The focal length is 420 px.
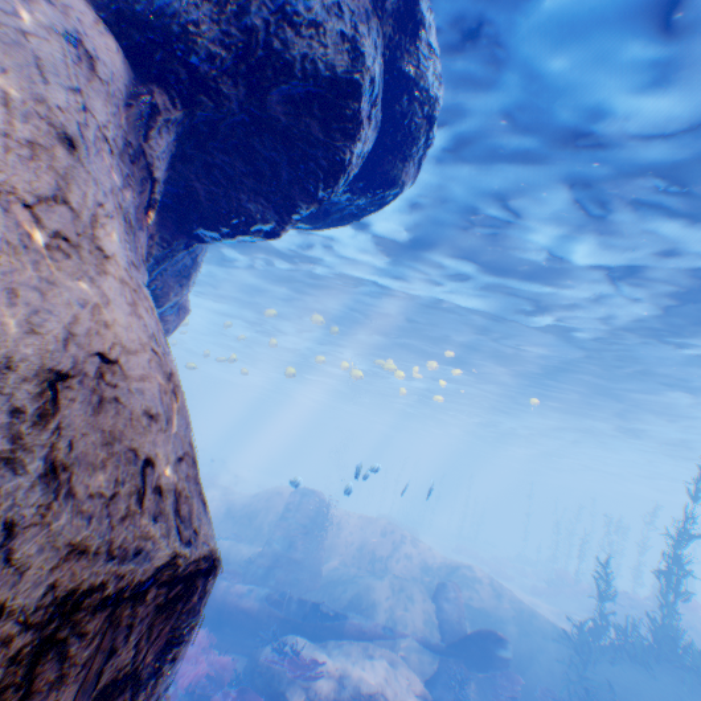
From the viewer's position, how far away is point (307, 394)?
61.7 metres

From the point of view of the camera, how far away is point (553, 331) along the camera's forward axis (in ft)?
55.1

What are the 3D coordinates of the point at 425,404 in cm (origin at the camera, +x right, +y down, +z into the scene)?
(752, 542, 4137)

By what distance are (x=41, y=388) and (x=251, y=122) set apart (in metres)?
3.33

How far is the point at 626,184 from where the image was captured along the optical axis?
8905 mm

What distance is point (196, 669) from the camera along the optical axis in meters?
10.3

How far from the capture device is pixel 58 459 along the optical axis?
5.03 feet

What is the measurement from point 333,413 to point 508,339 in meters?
61.2

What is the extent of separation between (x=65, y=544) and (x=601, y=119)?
9.70 metres

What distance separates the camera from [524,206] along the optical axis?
1054 cm

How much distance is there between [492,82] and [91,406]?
862 centimetres

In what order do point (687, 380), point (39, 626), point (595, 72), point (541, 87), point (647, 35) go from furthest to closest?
1. point (687, 380)
2. point (541, 87)
3. point (595, 72)
4. point (647, 35)
5. point (39, 626)

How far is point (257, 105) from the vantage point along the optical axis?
154 inches

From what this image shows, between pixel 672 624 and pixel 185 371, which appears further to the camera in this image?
pixel 185 371

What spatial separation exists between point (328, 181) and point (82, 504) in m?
3.85

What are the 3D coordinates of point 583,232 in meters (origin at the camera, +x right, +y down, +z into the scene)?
(6.00, -3.00, 10.71)

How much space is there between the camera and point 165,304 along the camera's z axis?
6708 millimetres

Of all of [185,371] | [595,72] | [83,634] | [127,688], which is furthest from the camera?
[185,371]

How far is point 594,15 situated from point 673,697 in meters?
16.7

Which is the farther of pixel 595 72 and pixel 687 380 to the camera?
pixel 687 380

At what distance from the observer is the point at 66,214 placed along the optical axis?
6.91ft

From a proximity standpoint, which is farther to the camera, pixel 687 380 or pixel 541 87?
pixel 687 380

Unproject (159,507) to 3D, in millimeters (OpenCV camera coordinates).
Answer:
(-893, 744, 2004)
